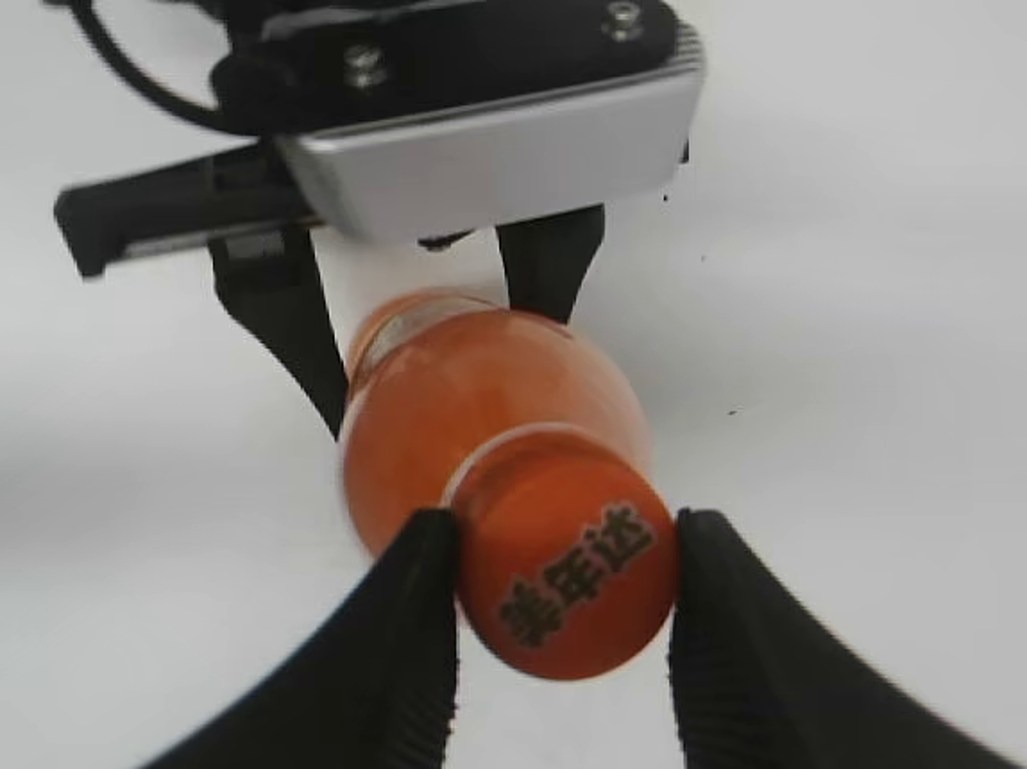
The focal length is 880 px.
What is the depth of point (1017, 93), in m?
0.40
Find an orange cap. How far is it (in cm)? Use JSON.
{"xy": [569, 564], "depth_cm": 11.2}
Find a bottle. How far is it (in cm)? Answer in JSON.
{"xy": [487, 412], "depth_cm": 14.2}
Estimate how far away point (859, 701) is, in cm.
7.5
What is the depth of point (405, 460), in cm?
14.6
